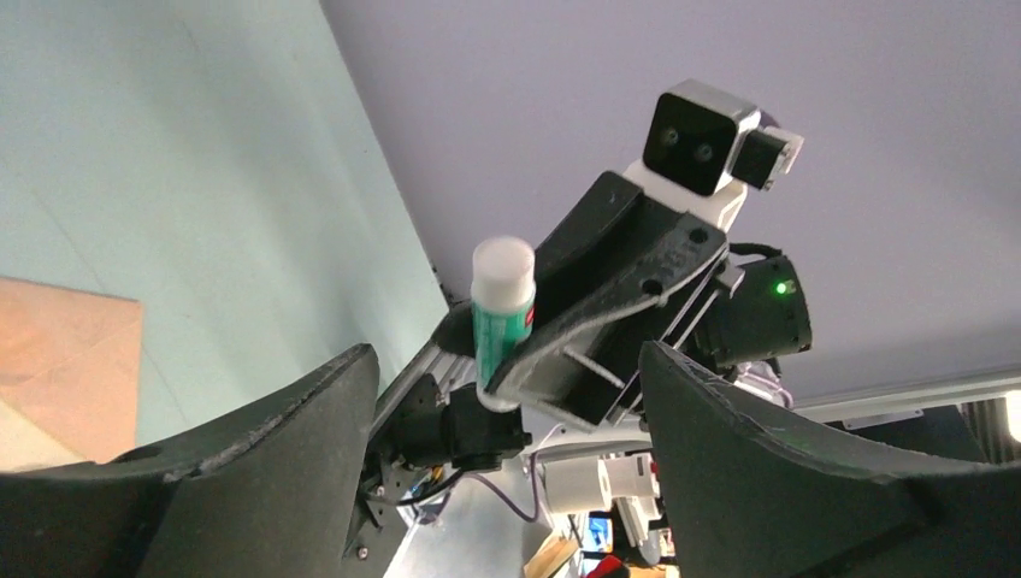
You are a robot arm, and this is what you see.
**the glue stick how wide
Use mm.**
Width-wise, the glue stick comes in at 18mm.

